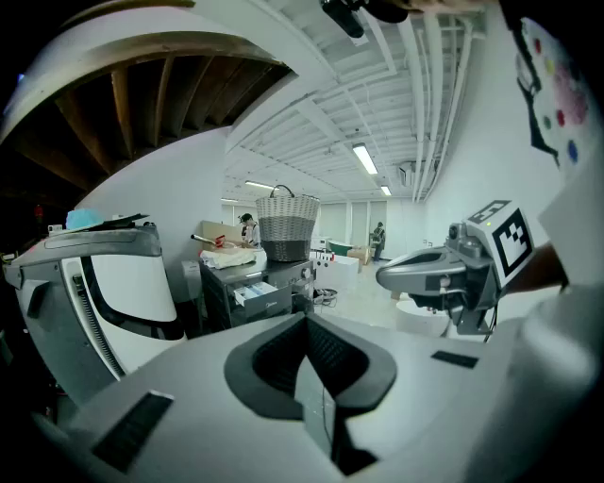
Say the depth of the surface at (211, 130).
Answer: About 1.43 m.
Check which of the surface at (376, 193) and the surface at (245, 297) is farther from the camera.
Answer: The surface at (376, 193).
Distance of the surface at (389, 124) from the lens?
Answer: About 1.47 m.
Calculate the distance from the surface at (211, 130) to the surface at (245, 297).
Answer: About 2.18 m.
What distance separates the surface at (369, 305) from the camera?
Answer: About 2.26 m.
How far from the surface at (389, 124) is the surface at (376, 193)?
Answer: About 3.40 m.
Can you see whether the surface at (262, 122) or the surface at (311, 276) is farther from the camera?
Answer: The surface at (262, 122).
